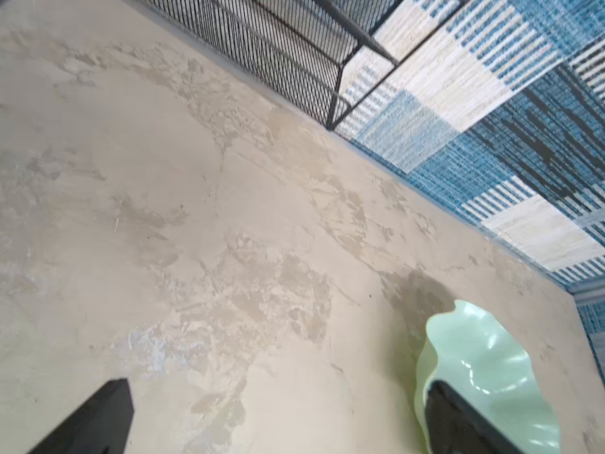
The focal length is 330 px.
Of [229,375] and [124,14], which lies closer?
[229,375]

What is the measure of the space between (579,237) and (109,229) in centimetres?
84.7

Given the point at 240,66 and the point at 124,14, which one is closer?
the point at 124,14

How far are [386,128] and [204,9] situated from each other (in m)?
0.321

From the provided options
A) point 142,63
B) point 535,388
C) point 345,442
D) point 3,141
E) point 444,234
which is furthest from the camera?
point 444,234

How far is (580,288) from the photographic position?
82.8cm

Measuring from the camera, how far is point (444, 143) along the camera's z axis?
0.563 metres

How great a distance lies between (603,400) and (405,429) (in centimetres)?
55.8

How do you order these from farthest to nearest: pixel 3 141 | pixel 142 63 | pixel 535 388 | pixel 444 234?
pixel 444 234 > pixel 535 388 > pixel 142 63 > pixel 3 141

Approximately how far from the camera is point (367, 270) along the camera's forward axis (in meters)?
0.442

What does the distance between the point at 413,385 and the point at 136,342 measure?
32.0cm

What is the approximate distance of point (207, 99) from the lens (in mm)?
398

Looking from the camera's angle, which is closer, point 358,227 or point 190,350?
point 190,350

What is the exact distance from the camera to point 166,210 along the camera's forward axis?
1.021ft

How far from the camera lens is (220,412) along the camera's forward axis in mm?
273

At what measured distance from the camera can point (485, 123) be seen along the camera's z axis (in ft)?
1.727

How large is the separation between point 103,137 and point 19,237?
11.5 cm

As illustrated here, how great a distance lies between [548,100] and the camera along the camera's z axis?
19.24 inches

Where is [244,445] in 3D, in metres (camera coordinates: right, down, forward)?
(-0.050, 0.170, 0.275)

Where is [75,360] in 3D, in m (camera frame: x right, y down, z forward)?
(-0.166, 0.091, 0.228)

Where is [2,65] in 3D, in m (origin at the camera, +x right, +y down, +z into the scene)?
(-0.275, -0.138, 0.271)

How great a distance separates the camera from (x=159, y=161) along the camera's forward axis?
328mm

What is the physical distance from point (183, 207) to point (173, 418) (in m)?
0.175
